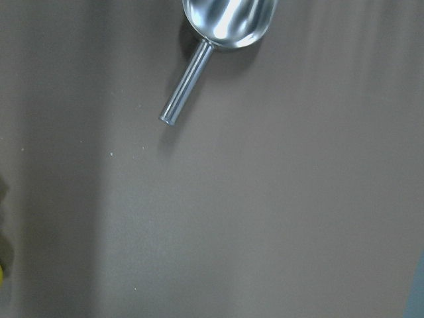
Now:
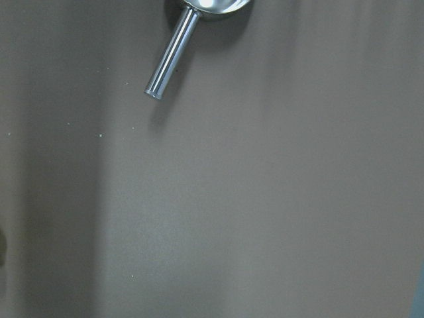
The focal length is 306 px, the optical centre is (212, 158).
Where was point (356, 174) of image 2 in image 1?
[352, 200]
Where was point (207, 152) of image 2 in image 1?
[212, 173]
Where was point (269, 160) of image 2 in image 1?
[271, 184]
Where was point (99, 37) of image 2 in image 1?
[116, 60]
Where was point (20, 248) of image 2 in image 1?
[27, 259]
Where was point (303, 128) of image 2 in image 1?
[305, 155]
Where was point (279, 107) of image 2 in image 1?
[283, 134]
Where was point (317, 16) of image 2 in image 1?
[322, 51]
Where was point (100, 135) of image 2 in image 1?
[111, 154]
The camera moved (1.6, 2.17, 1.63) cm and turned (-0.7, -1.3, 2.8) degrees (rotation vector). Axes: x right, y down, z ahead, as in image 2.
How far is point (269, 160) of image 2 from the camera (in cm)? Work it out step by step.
Match in image 1: (271, 184)
Lens distortion: small
Without the rotation = (271, 184) rotated by (0.7, 1.3, -2.8) degrees = (279, 177)
Disparity in y = 177 - 160 = 17 px
Pixels from centre = 177 - 158 = 19 px
Depth = (focal length * move down - pixels from centre * move ahead) / disparity = (306 * 2.17 - 19 * 1.63) / 17 = (664.02 - 30.97) / 17 = 633.05 / 17 = 37.2 cm
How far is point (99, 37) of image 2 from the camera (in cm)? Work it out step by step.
Match in image 1: (116, 60)
Lens distortion: small
Without the rotation = (116, 60) rotated by (0.7, 1.3, -2.8) degrees = (118, 61)
Disparity in y = 61 - 37 = 24 px
Pixels from centre = 61 - 158 = -97 px
Depth = (focal length * move down - pixels from centre * move ahead) / disparity = (306 * 2.17 - (-97) * 1.63) / 24 = (664.02 - (-158.11)) / 24 = 822.13 / 24 = 34.3 cm
